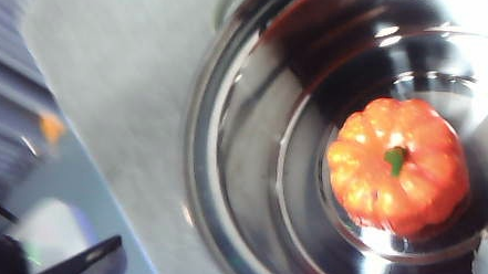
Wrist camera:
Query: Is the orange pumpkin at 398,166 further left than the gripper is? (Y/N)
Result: N
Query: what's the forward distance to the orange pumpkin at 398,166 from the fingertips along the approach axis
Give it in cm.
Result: 13 centimetres
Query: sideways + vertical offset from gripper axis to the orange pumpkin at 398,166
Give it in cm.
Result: right 5 centimetres and down 3 centimetres
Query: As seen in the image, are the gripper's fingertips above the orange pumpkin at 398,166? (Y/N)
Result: N
